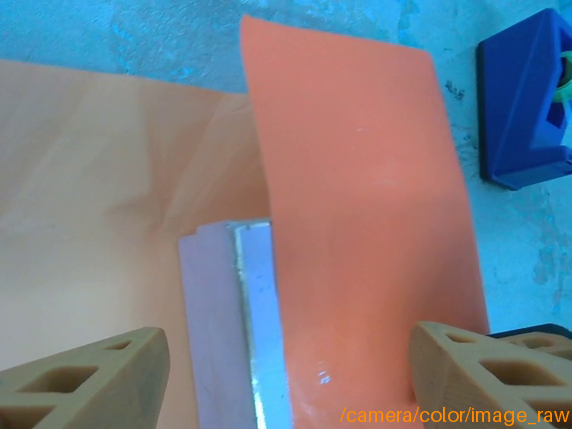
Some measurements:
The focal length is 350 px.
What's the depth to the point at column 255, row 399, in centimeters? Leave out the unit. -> 11
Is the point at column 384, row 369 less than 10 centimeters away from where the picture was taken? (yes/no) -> no
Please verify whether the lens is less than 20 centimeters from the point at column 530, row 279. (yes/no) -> no
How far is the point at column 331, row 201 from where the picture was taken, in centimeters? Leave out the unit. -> 14
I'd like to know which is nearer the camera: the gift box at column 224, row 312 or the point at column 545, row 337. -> gift box at column 224, row 312
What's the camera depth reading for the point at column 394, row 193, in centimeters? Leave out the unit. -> 16
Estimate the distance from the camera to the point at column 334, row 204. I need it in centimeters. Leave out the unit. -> 14
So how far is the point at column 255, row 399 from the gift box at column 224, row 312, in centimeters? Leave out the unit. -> 3
